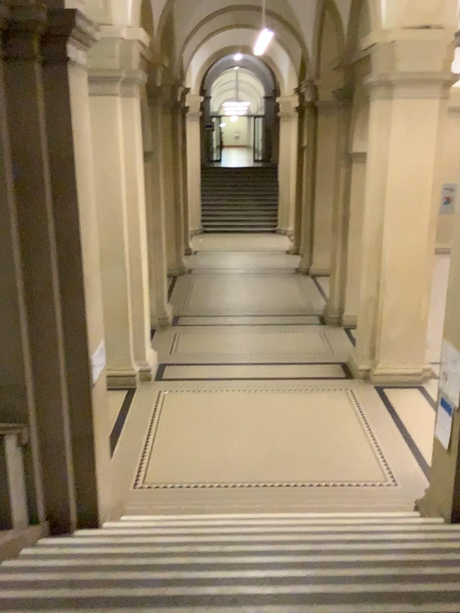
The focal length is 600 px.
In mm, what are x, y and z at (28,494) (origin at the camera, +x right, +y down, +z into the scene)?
(-1452, 1354, 4410)

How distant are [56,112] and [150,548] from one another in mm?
2897

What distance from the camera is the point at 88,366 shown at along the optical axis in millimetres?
4693

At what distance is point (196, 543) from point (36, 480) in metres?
1.33

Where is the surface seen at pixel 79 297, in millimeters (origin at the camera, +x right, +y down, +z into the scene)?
(-1115, -68, 4507)

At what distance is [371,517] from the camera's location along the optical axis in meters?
4.72

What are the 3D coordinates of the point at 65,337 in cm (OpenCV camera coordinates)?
(-123, 23, 457)

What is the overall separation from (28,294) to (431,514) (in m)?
3.53

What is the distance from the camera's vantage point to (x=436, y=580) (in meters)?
3.05

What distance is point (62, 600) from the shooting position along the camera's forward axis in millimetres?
2789

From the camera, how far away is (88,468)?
483cm

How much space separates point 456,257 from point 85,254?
2.84 metres

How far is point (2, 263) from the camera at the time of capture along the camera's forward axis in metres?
4.13

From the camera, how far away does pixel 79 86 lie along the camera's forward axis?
4.20 metres

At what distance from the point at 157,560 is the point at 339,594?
1172 mm

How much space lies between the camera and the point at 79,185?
434 cm

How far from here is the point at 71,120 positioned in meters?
4.14
